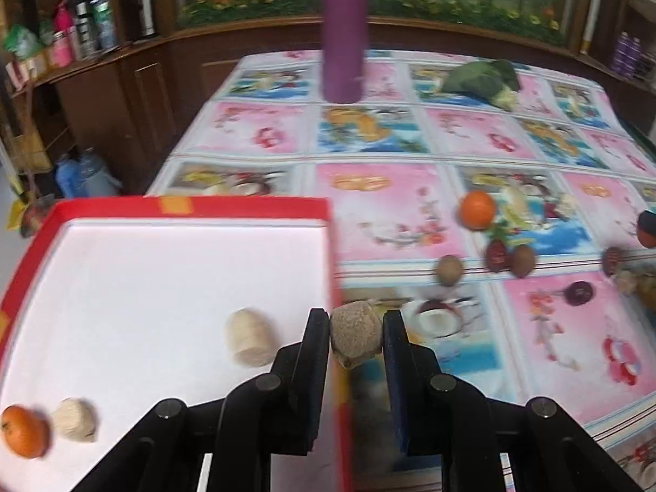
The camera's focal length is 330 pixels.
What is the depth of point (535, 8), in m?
1.086
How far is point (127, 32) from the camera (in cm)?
102.0
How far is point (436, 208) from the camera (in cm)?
29.6
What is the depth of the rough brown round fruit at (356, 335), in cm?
13.2
